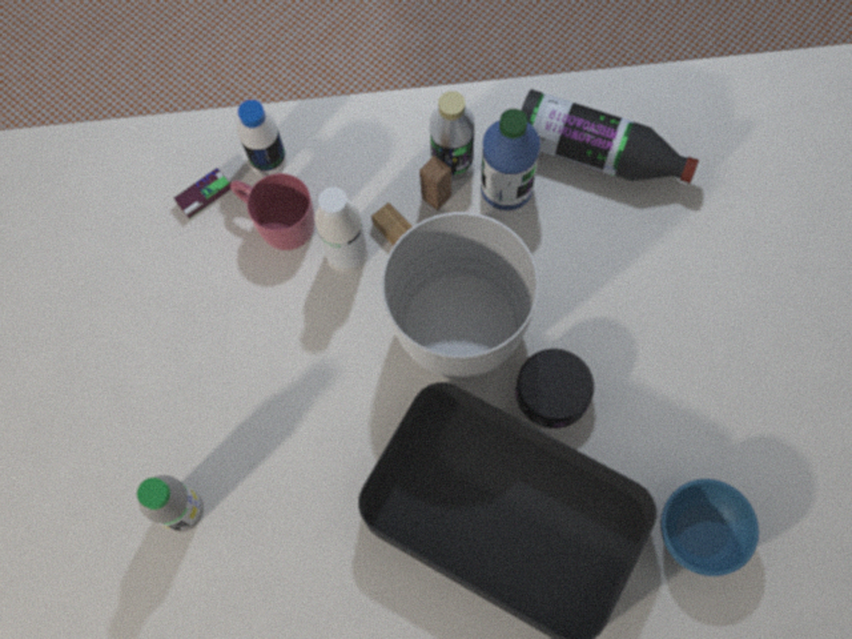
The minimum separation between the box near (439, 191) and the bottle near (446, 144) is 0.012 metres.
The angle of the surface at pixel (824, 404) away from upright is 90 deg.
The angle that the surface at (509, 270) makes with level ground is 82 deg.
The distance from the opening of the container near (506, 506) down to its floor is 0.055 metres.
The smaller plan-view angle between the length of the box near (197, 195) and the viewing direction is 56 deg.
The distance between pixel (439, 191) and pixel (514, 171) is 0.099 metres.
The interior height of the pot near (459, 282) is 0.130 metres.
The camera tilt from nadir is 20 deg.
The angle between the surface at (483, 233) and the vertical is 3 deg.
